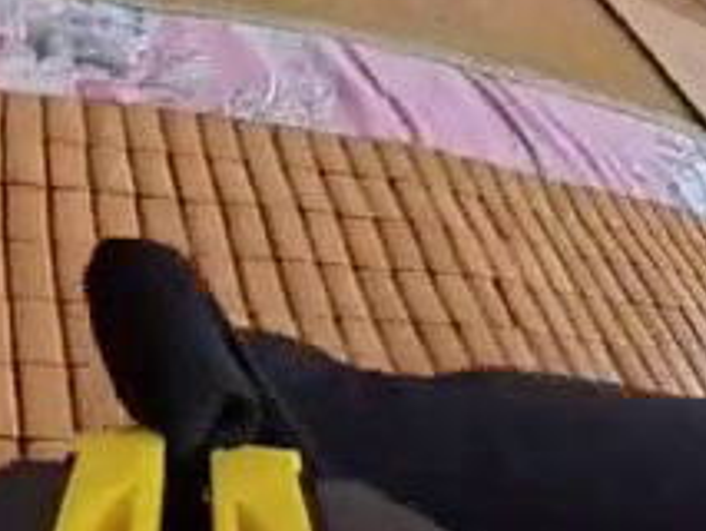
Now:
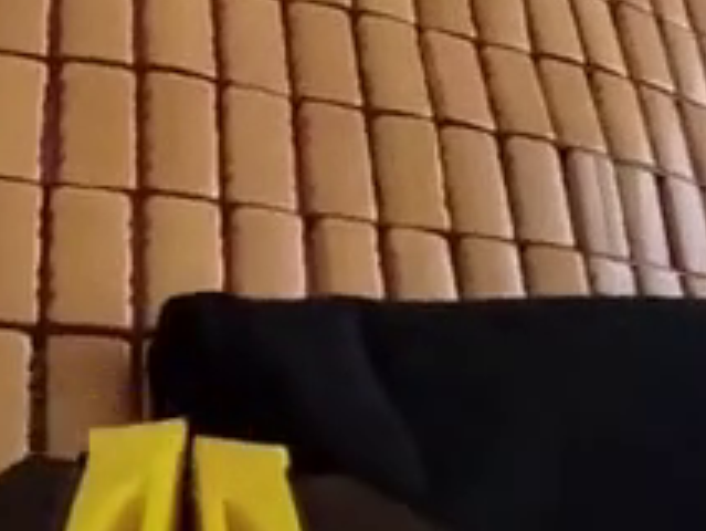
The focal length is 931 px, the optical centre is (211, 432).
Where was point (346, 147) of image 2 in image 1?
out of view
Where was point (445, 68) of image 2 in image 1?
out of view
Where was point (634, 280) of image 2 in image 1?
out of view
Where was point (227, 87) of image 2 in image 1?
out of view
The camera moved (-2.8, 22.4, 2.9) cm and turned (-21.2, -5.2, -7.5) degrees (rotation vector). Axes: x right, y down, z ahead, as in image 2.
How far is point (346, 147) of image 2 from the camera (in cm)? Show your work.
Same point in image 1: out of view, so can't triangulate
Depth by eye ≈ 24.2 cm
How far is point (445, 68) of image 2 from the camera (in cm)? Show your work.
Same point in image 1: out of view, so can't triangulate
Depth by eye ≈ 26.1 cm
